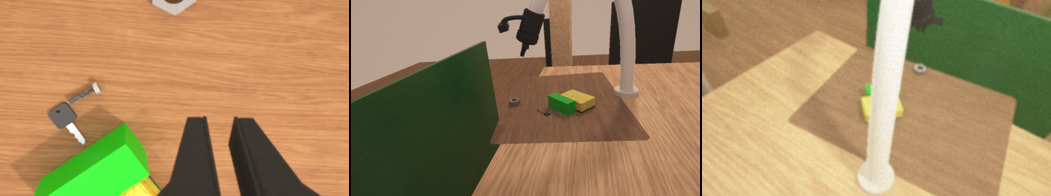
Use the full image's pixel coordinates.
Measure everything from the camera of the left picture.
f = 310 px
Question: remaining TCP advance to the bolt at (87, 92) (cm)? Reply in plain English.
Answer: Ignoring sideways offset, the bolt at (87, 92) is ahead of the fingertips along the gripper's pointing direction by 14.8 cm.

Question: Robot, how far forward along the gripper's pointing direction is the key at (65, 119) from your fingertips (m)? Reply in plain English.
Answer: The fingertips would come level with the key at (65, 119) after a forward move of 0.139 m.

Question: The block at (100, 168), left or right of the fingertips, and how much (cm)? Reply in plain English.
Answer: Lining my fingers up with the block at (100, 168) takes a sideways move of 6.8 cm to the left.

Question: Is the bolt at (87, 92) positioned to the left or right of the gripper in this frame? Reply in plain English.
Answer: Relative to the gripper, the bolt at (87, 92) is on the left.

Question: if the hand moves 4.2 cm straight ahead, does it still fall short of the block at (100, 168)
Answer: Yep

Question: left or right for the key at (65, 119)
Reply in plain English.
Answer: The key at (65, 119) is positioned to the gripper's left.

